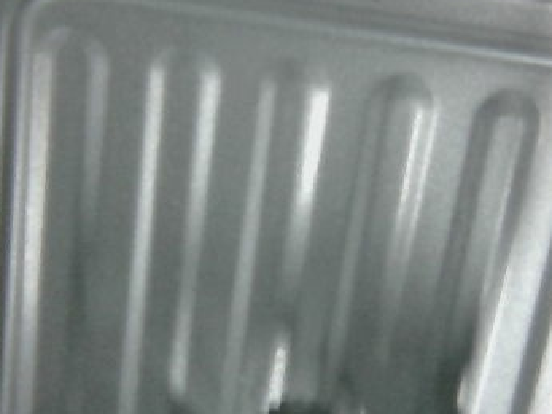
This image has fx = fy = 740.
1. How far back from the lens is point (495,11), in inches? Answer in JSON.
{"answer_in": 5.3}
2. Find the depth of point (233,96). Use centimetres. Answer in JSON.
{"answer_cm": 13.8}
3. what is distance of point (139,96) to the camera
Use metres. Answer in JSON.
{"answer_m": 0.138}
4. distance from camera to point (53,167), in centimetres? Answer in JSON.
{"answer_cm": 14.1}
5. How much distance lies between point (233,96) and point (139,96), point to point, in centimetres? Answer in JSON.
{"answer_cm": 1.7}
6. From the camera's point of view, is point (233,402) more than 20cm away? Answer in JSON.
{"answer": false}
